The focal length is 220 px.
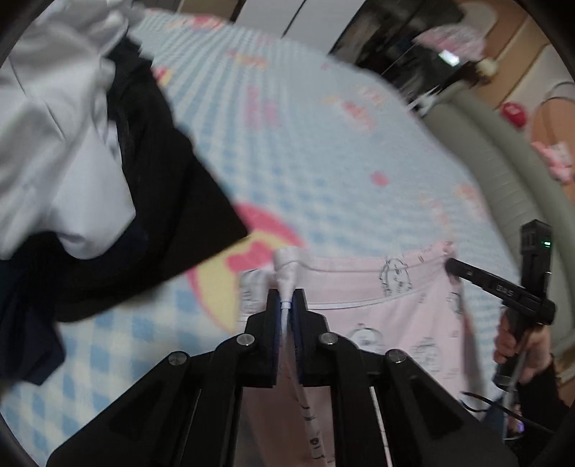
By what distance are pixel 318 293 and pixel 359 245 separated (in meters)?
0.088

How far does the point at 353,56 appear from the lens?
1318mm

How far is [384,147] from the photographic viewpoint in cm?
43.3

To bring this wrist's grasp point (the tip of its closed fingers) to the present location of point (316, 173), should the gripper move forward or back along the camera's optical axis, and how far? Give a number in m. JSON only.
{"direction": "forward", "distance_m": 0.103}

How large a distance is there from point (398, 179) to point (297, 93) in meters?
0.257

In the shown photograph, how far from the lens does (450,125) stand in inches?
31.80

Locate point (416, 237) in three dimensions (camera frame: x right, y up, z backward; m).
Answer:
(0.186, 0.003, -0.275)

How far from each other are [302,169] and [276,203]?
6.8cm

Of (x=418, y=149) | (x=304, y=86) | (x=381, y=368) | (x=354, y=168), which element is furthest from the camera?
(x=418, y=149)

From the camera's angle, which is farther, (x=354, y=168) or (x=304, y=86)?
(x=304, y=86)

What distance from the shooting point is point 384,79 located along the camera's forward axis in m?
1.353

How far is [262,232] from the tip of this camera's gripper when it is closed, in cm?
5.3

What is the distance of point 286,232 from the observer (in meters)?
0.170

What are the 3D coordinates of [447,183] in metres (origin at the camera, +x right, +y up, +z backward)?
(0.491, 0.170, -0.522)

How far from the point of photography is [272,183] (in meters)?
0.193

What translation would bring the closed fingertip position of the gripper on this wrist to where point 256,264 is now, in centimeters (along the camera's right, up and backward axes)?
(-1.9, 1.8, -1.6)

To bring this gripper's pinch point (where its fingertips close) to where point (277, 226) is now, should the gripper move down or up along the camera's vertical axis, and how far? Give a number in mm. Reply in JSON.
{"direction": "up", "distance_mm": 44}

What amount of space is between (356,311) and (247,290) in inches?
3.12

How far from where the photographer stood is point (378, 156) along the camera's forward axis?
0.380 meters

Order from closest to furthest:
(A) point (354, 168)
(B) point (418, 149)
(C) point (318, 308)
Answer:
(C) point (318, 308) → (A) point (354, 168) → (B) point (418, 149)

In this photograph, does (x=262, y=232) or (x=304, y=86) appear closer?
(x=262, y=232)

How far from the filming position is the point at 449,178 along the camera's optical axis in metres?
0.543

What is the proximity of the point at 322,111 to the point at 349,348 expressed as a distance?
41.2 centimetres

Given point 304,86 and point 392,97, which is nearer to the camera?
point 304,86

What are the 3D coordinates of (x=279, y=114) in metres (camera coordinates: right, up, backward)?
(-0.008, 0.179, -0.280)

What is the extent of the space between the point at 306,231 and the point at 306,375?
0.129 m

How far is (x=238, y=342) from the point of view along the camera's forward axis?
72mm
